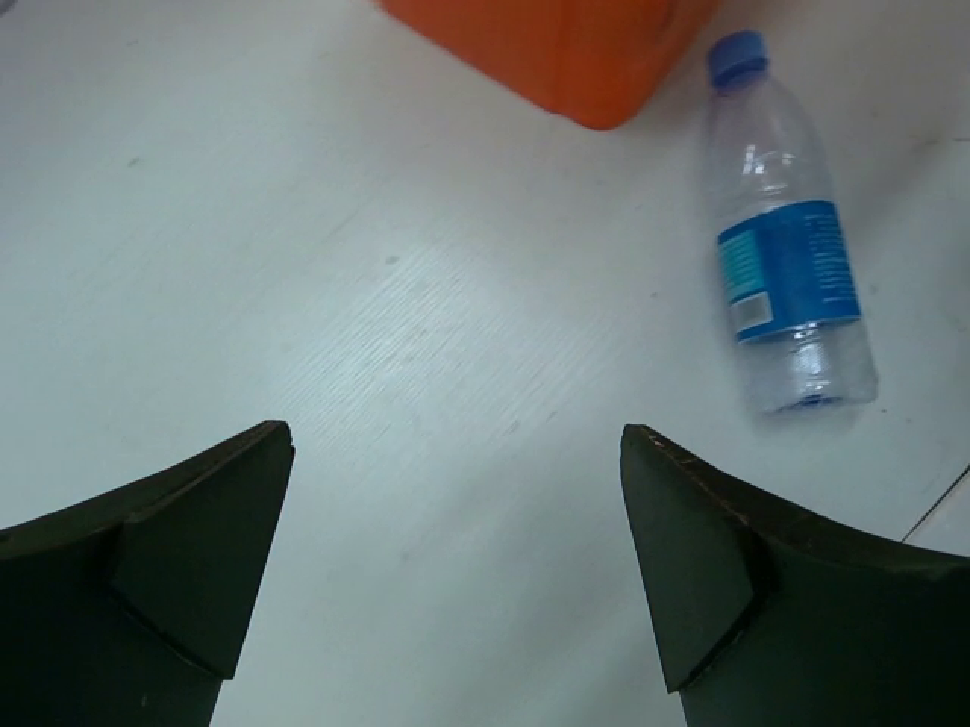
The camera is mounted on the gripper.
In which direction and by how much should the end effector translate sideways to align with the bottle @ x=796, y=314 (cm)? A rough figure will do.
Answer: right: 17
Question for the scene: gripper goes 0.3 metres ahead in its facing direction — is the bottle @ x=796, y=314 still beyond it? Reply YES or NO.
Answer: NO.
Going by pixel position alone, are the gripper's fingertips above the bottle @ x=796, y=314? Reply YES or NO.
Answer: NO.
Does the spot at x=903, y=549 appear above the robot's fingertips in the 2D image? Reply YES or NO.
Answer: NO.
